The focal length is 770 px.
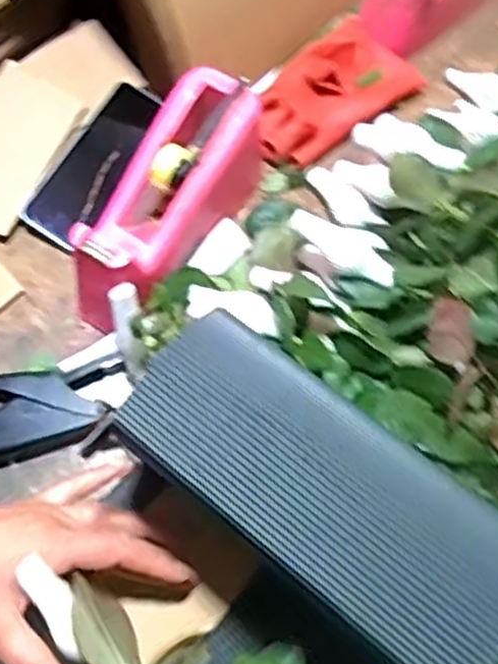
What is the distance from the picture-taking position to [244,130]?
581mm

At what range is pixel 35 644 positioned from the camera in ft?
1.416

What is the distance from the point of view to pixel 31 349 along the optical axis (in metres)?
0.619

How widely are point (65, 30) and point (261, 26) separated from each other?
7.11 inches

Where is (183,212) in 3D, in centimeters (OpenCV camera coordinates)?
(-5.0, -9.2, 58.0)

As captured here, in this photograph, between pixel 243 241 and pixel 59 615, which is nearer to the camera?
pixel 59 615

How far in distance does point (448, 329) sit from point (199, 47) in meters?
0.339

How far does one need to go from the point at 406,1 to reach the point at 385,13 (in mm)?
21

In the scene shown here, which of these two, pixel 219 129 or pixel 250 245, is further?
pixel 250 245

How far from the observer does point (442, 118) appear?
0.630 metres

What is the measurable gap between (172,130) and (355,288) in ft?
0.608

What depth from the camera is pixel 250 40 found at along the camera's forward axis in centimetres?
70.2

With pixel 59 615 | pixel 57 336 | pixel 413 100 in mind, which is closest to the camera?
pixel 59 615

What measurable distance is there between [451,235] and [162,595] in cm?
33.3

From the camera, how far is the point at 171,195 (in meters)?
0.580

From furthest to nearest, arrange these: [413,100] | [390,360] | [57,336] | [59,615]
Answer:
[413,100] → [57,336] → [390,360] → [59,615]

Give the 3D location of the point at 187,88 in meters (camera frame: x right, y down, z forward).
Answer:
(-0.047, -0.189, 0.579)

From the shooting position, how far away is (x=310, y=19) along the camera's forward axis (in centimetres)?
72.5

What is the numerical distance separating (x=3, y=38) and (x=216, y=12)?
0.609ft

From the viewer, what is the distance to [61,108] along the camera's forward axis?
2.131 feet

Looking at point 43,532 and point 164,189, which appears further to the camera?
point 164,189

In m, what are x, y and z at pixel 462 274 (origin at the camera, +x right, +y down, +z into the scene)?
(0.159, -0.045, 0.593)

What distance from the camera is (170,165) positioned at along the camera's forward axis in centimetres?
57.6
